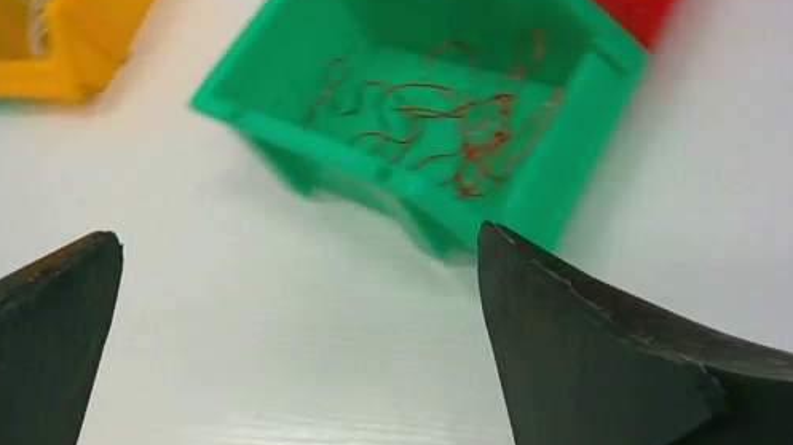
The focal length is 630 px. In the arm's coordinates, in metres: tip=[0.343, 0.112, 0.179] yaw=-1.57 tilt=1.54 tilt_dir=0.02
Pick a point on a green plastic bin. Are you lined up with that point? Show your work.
Green plastic bin: at (374, 37)
Going straight down, the gripper lands at: (473, 417)
Gap right in the image ≈ -0.020 m
Gap up in the image ≈ 0.220 m
Image right, in the arm's axes = (cos(yaw), sin(yaw)) = (cos(-1.57), sin(-1.57)) = (0.001, -1.000)
Image up, in the arm's axes = (-sin(yaw), cos(yaw)) = (1.000, 0.001)
Move = gap right × image right + gap up × image up = -0.020 × (0.001, -1.000) + 0.220 × (1.000, 0.001) = (0.220, 0.020) m
Goal = tip + move = (0.343, 0.112) + (0.220, 0.020) = (0.563, 0.132) m
Length of the move = √(0.220² + 0.020²) = 0.221 m
Lined up (within 0.02 m)? 0.221 ≥ 0.02, so no
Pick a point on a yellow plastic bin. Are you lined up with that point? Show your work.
Yellow plastic bin: at (48, 24)
Going straight down, the gripper lands at: (473, 417)
Gap right in the image ≈ -0.242 m
Gap up in the image ≈ 0.279 m
Image right, in the arm's axes = (cos(yaw), sin(yaw)) = (cos(-1.57), sin(-1.57)) = (0.001, -1.000)
Image up, in the arm's axes = (-sin(yaw), cos(yaw)) = (1.000, 0.001)
Move = gap right × image right + gap up × image up = -0.242 × (0.001, -1.000) + 0.279 × (1.000, 0.001) = (0.279, 0.242) m
Goal = tip + move = (0.343, 0.112) + (0.279, 0.242) = (0.622, 0.354) m
Length of the move = √(0.279² + 0.242²) = 0.369 m
Lined up (within 0.02 m)? 0.369 ≥ 0.02, so no
